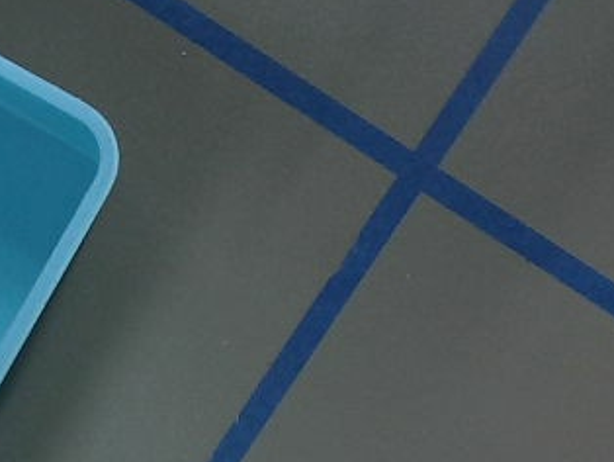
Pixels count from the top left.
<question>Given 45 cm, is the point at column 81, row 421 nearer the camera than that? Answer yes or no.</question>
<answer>yes</answer>
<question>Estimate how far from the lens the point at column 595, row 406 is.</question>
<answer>34.1 cm</answer>
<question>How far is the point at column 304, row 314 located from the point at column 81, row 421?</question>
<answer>8.9 cm</answer>
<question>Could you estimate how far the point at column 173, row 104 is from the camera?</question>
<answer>32.0 cm</answer>
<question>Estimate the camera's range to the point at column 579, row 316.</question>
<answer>34.0 cm</answer>
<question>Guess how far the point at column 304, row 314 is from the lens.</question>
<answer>32.7 cm</answer>
